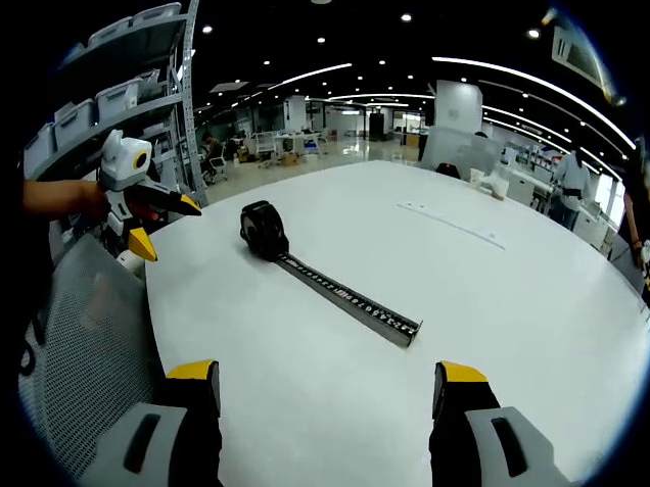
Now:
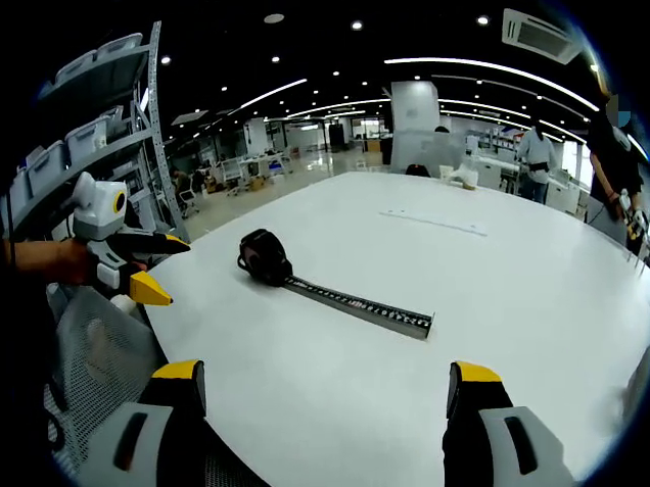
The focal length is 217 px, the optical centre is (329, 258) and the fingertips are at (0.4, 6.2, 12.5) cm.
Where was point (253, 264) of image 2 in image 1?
[250, 235]
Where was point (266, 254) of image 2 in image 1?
[262, 227]
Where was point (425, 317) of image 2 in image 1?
[411, 323]
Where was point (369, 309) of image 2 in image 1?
[353, 302]
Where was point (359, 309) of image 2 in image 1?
[343, 300]
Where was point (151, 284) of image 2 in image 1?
[144, 241]
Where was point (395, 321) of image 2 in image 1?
[377, 320]
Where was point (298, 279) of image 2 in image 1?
[292, 257]
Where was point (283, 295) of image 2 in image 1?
[274, 271]
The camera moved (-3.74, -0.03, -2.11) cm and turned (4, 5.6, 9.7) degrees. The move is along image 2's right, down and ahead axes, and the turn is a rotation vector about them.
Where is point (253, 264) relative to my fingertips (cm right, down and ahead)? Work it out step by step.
Match in image 1: (250, 235)
Lens distortion: small
With the camera's turn undone = (250, 235) rotated by (-4, -5.6, -9.7) degrees = (224, 266)
Disparity in x = 224 - 253 = -29 px
Pixels from centre = 224 - 329 = -105 px
Depth = (focal length * move right - pixels from centre * move ahead) / disparity = (217 * (-3.74) - (-105) * (-2.11)) / (-29) = (-811.58 - 221.55) / (-29) = -1033.13 / (-29) = 35.6 cm
Right of the camera ~ -12.9 cm
Down from the camera ~ 1.1 cm
Offset = (right, down, depth) - fingertips = (-12.9, 1.1, 35.6) - (0.4, 6.2, 12.5) = (-13.3, -5.1, 23.1) cm
Between the fingers? no
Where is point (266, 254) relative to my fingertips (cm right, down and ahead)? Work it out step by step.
Match in image 1: (262, 227)
Lens distortion: small
With the camera's turn undone = (262, 227) rotated by (-4, -5.6, -9.7) degrees = (235, 255)
Disparity in x = 235 - 266 = -31 px
Pixels from centre = 235 - 329 = -94 px
Depth = (focal length * move right - pixels from centre * move ahead) / disparity = (217 * (-3.74) - (-94) * (-2.11)) / (-31) = (-811.58 - 198.34) / (-31) = -1009.92 / (-31) = 32.6 cm
Right of the camera ~ -9.7 cm
Down from the camera ~ -0.6 cm
Offset = (right, down, depth) - fingertips = (-9.7, -0.6, 32.6) - (0.4, 6.2, 12.5) = (-10.1, -6.8, 20.1) cm
Between the fingers? no
